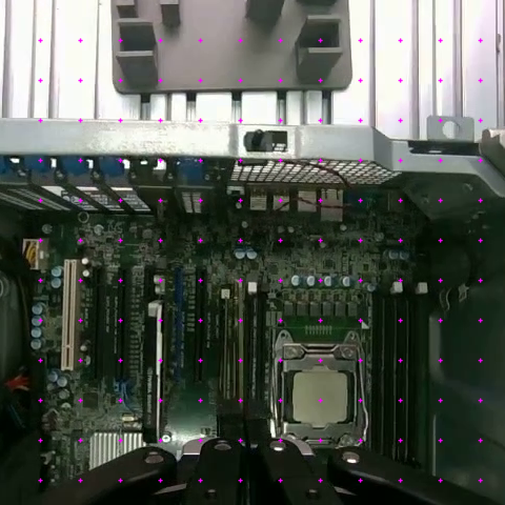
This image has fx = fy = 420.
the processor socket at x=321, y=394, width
2.8 in
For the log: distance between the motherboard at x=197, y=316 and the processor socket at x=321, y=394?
4.6 in
